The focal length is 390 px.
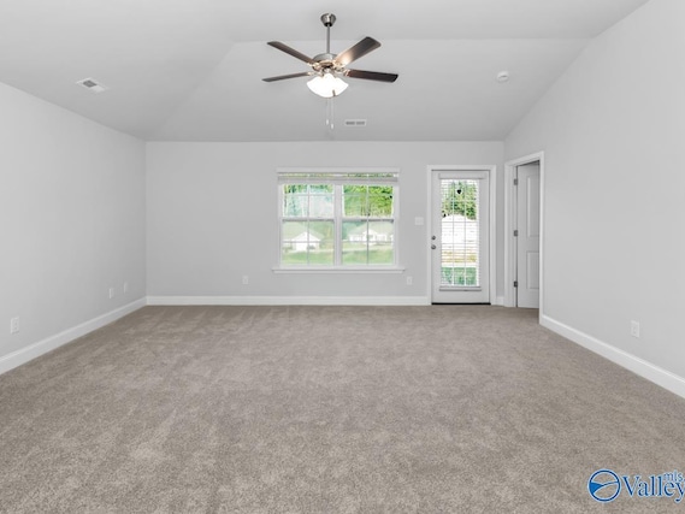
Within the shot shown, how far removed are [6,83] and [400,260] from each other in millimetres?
4782

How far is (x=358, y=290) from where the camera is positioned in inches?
233

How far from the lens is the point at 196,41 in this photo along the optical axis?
3460mm

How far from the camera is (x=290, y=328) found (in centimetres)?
452

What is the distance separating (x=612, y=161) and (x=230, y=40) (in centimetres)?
362

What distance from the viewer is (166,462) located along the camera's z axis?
6.18ft

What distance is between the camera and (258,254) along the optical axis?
19.0 feet

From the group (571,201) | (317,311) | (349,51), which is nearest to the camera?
(349,51)

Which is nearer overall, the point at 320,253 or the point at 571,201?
the point at 571,201

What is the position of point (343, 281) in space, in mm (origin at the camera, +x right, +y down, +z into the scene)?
(9, 362, 5911)

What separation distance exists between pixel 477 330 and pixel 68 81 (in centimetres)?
471

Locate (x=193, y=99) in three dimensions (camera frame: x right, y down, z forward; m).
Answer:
(-1.78, -1.88, 4.64)

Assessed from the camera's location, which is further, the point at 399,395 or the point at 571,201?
the point at 571,201

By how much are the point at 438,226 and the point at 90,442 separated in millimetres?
4999

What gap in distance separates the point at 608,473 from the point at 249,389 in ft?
6.90

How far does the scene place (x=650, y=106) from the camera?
312 centimetres

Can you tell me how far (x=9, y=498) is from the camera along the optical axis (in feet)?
5.28

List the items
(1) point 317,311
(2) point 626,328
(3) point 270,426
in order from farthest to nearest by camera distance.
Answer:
(1) point 317,311 > (2) point 626,328 > (3) point 270,426

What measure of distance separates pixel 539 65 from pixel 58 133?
4.89 meters

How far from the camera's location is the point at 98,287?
446cm

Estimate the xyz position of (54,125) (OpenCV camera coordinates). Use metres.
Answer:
(-2.76, -1.25, 3.67)

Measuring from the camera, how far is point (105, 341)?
3919 mm
